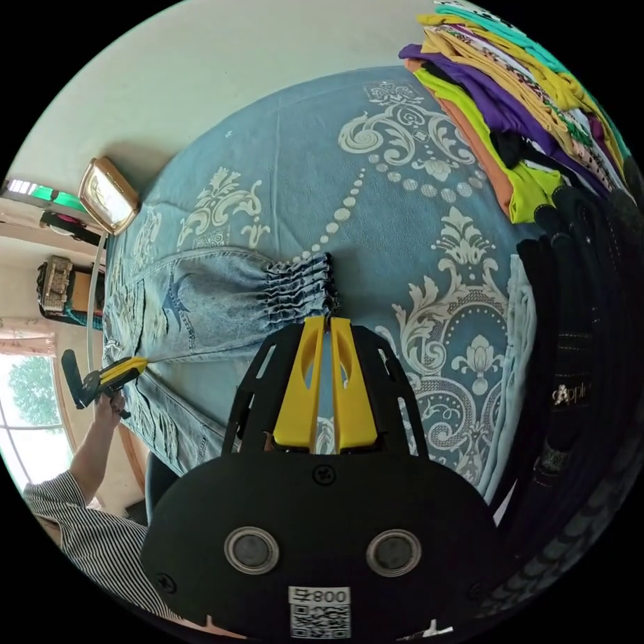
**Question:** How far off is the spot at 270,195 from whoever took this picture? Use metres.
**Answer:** 0.244 metres

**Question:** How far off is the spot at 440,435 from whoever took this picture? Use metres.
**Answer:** 0.157 metres

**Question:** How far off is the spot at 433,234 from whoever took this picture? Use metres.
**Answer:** 0.170 metres

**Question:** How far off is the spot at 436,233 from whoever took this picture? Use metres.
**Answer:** 0.168 metres

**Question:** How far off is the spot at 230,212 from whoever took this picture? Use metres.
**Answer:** 0.273 metres

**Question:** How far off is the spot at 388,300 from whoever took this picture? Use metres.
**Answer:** 0.184 metres

